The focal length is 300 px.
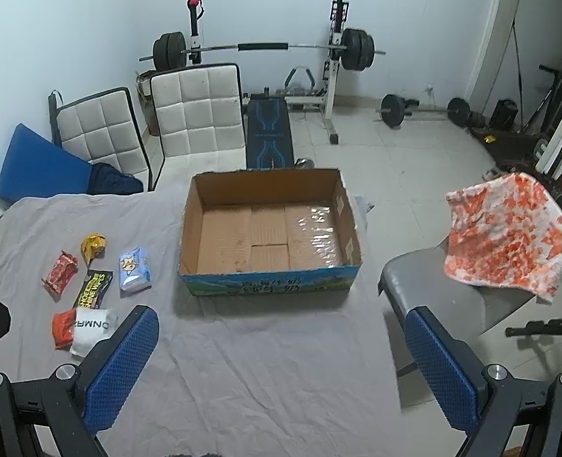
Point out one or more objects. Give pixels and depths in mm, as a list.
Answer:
- draped chair (506, 241): 763 mm

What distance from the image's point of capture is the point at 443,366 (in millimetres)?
80

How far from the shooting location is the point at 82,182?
3.406 feet

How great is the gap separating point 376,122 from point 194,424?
2434 millimetres

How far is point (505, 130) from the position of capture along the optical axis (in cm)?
235.6

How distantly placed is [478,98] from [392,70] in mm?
1028

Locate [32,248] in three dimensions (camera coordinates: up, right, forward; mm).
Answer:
(-59, -698, 609)

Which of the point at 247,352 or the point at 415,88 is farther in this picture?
the point at 415,88

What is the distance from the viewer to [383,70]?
6.983 feet

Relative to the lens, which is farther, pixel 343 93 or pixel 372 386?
pixel 343 93

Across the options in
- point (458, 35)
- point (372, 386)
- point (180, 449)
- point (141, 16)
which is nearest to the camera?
point (180, 449)

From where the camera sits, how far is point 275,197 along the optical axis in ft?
2.308

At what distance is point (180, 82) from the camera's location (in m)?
1.074

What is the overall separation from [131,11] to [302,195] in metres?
1.920

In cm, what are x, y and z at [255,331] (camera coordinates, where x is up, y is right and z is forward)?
(-19.5, -4.8, 53.3)

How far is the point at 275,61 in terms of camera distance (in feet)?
6.570

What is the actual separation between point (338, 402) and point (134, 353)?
47.0cm

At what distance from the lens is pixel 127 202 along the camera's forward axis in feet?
2.374
